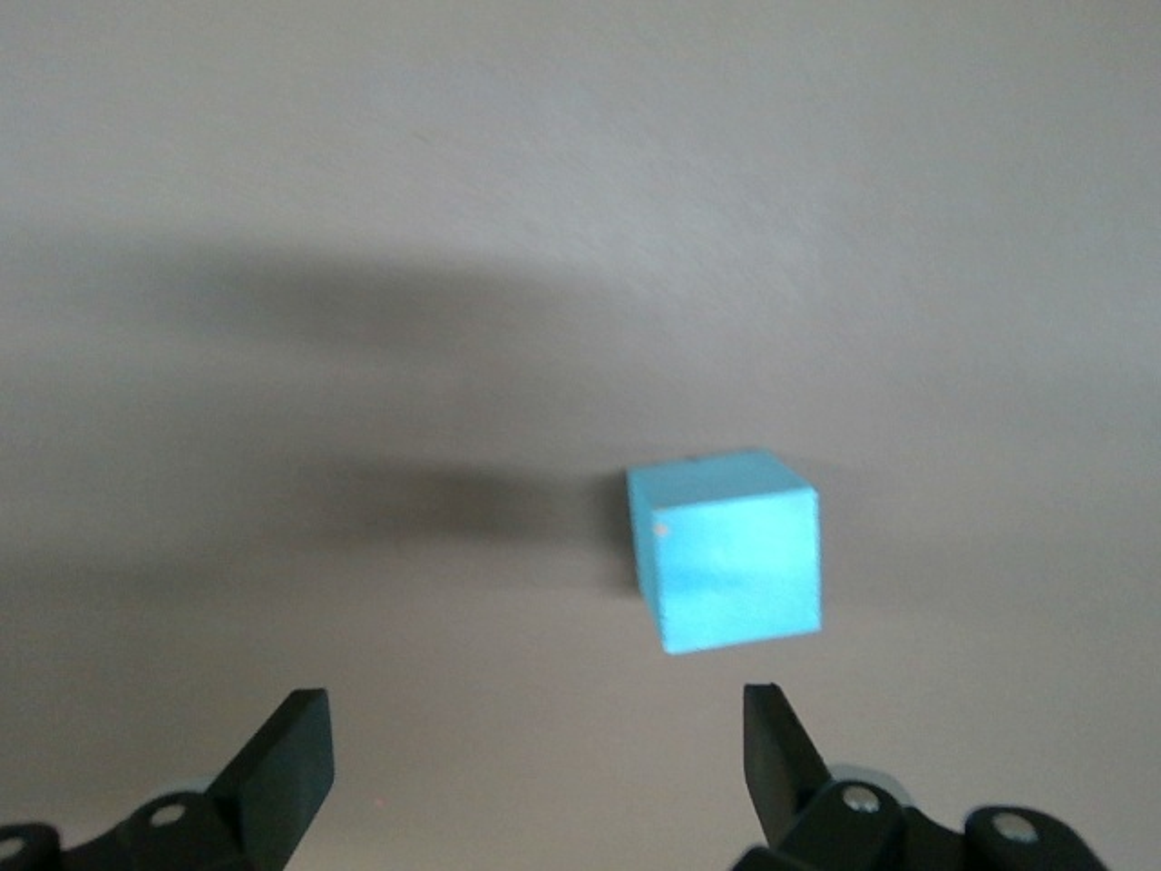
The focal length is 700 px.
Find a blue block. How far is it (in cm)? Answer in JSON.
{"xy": [728, 521], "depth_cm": 25.7}
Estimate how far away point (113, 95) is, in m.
0.26
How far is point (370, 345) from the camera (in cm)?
28.5
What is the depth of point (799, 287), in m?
0.29
